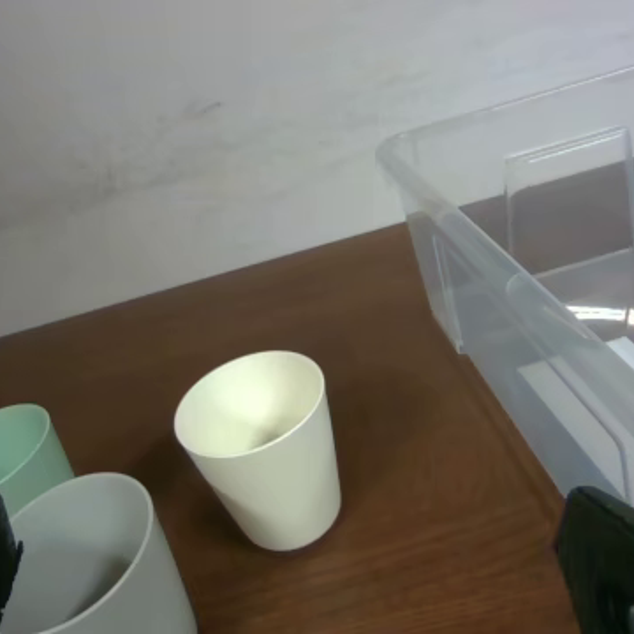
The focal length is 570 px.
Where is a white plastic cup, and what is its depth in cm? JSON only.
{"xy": [252, 432], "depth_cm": 32.8}
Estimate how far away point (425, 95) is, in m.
0.57
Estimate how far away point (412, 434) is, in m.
0.35
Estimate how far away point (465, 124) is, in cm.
40.6
